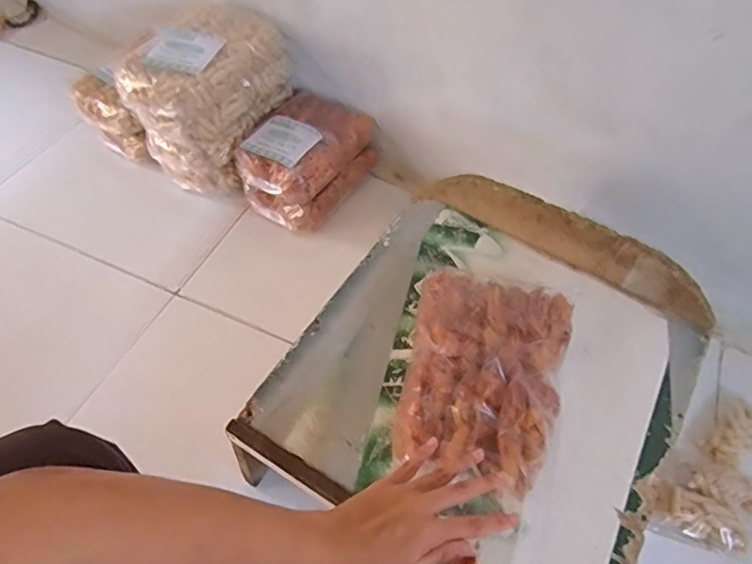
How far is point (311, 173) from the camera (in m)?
0.931
